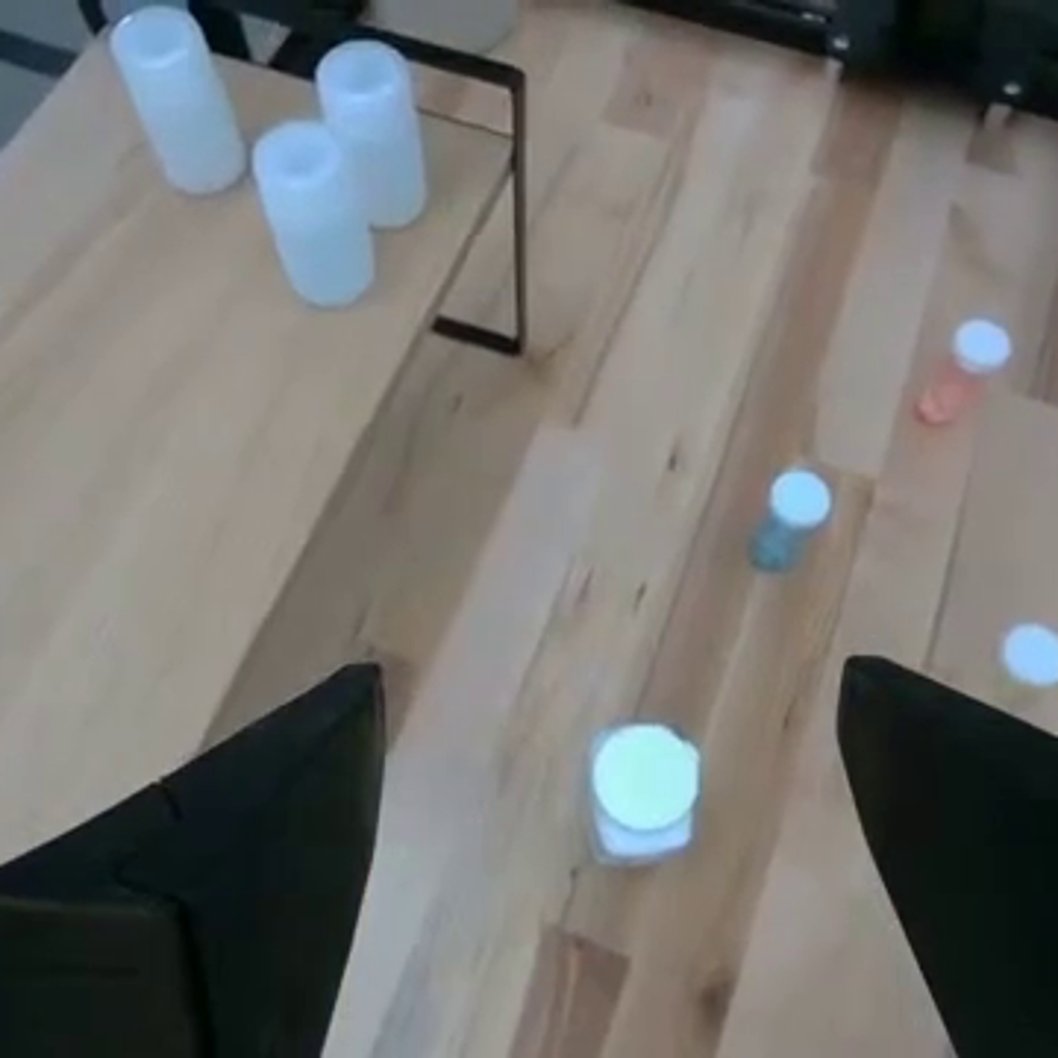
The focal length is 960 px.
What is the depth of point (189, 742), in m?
0.292
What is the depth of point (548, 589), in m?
0.472
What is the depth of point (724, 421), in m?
0.512
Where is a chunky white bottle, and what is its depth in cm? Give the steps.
Position in the image: (368, 92)
Endpoints: (342, 141), (420, 125)
Span in the image = √((420 − 342)² + (141 − 125)²) = 80 px
True span ≈ 2.8 cm
Distance = focal length × true span ÷ span in the image = 960 × 2.8 ÷ 80 = 33.6 cm
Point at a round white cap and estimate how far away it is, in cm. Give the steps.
Position in the image: (648, 759)
Endpoints: (646, 727), (646, 830)
Span in the image = 830 − 727 = 103 px
True span ≈ 3.7 cm
Distance = focal length × true span ÷ span in the image = 960 × 3.7 ÷ 103 = 34.5 cm
